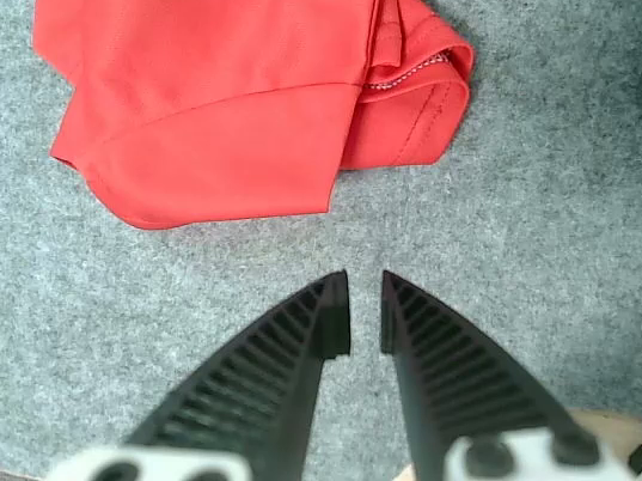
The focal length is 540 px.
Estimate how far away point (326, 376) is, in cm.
25.8
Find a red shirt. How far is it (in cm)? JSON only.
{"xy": [228, 64], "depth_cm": 23.1}
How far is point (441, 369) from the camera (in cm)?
9.7
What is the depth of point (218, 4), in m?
0.224
